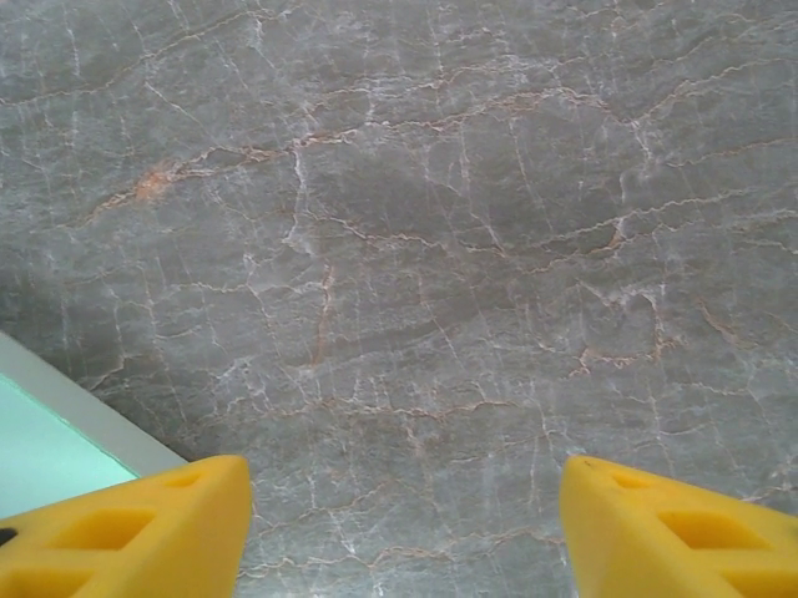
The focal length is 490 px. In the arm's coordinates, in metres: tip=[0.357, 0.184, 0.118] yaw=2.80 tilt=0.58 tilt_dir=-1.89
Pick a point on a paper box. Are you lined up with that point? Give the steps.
Paper box: pixel (44, 436)
Spot straight below the gripper: (409, 414)
Gap right in the picture ~ -0.144 m
Gap up in the picture ~ -0.009 m
Picture right, in the arm's axes = (cos(yaw), sin(yaw)) = (cos(2.80), sin(2.80)) = (-0.942, 0.335)
Picture up, in the arm's axes = (-sin(yaw), cos(yaw)) = (-0.335, -0.942)
Move = gap right * picture right + gap up * picture up = -0.144 * (-0.942, 0.335) + (-0.009) * (-0.335, -0.942) = (0.139, -0.040) m
Goal = tip + move = (0.357, 0.184) + (0.139, -0.040) = (0.496, 0.144) m
Distance to move = sqrt(0.139**2 + (-0.040)**2) = 0.145 m
Lined up (within 0.02 m)? 0.145 >= 0.02, so no
